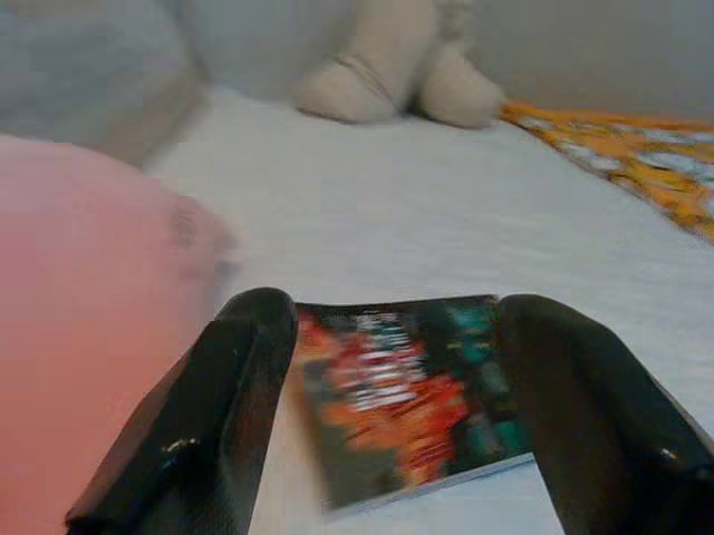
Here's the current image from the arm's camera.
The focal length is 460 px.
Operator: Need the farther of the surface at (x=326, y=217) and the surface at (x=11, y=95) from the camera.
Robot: The surface at (x=326, y=217)
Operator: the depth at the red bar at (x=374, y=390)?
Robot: Can't see any red bar
